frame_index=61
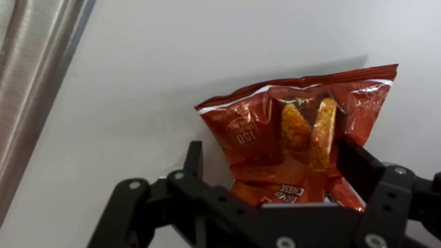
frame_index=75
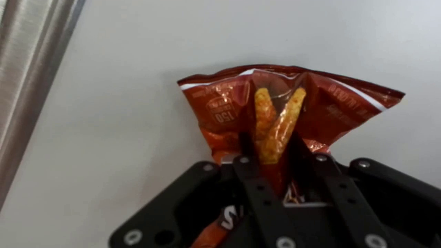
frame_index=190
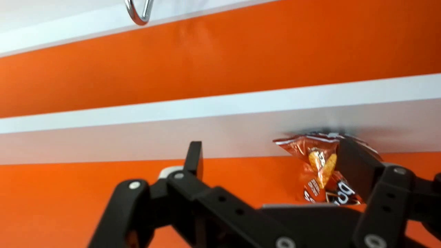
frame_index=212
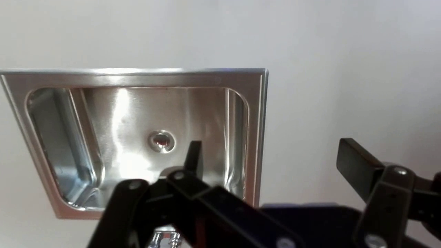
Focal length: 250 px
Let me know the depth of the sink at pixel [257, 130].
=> Approximately 0.480 m.
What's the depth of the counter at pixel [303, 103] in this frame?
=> It's about 0.452 m away.
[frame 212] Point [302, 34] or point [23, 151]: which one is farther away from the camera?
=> That would be point [23, 151].
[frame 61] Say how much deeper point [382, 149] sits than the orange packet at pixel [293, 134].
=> My estimate is 0.065 m.
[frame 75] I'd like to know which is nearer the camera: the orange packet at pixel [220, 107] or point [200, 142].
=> Going with the orange packet at pixel [220, 107].
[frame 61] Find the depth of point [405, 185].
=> The camera is 0.100 m from point [405, 185].
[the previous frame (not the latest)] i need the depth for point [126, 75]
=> About 0.680 m from the camera.
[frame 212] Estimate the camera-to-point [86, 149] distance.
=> About 0.620 m from the camera.
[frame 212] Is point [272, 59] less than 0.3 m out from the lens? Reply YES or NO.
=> NO.
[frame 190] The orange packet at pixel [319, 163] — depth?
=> Estimated at 0.307 m.
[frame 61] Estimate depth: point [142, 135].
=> 0.190 m from the camera.
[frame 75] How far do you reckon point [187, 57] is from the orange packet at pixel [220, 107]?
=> I'd say 0.045 m.
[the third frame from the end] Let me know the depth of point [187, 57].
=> It's 0.164 m away.
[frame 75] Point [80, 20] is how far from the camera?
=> Close to 0.150 m.
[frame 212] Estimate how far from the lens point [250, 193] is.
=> 0.549 m or so.
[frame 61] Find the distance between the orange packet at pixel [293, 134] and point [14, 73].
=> It's about 0.178 m.
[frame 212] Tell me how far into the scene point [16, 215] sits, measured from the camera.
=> Around 0.616 m.
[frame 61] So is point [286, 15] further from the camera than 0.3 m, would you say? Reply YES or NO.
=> NO.
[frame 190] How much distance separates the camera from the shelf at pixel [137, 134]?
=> Roughly 0.376 m.
